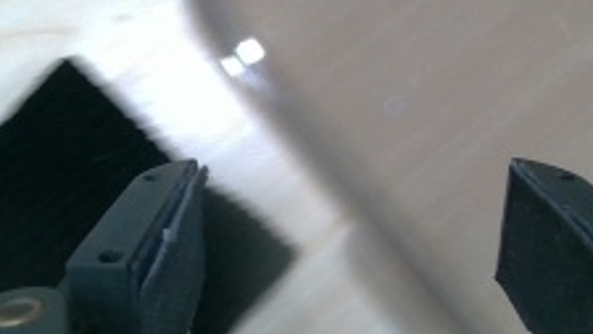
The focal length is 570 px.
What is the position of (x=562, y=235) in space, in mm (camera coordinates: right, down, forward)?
(38, 10, 80)

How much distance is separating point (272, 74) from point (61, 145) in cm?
6.1

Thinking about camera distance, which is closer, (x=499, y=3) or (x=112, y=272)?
(x=112, y=272)

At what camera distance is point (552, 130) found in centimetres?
18.1

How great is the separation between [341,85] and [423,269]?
58mm

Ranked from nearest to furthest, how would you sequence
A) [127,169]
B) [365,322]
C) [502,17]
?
1. [127,169]
2. [365,322]
3. [502,17]

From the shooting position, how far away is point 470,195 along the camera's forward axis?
0.557 ft

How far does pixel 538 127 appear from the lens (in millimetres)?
180

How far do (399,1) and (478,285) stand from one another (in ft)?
0.293

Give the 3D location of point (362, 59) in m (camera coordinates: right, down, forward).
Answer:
(0.020, -0.032, 0.171)

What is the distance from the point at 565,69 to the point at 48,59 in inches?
6.21

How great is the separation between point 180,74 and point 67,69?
3.3cm

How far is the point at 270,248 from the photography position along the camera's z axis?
0.143 m

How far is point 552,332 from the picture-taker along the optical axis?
0.272 ft

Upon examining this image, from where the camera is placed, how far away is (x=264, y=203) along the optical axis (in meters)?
0.156

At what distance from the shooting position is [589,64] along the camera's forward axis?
0.189 metres

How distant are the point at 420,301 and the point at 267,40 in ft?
0.282

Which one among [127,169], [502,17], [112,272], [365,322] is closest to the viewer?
[112,272]

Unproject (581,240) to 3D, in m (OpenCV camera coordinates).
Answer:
(0.038, 0.010, 0.076)

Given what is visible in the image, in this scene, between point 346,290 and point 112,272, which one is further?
point 346,290

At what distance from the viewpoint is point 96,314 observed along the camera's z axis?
0.226 ft

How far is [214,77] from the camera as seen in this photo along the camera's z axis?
6.29 inches

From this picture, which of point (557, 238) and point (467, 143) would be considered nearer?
point (557, 238)
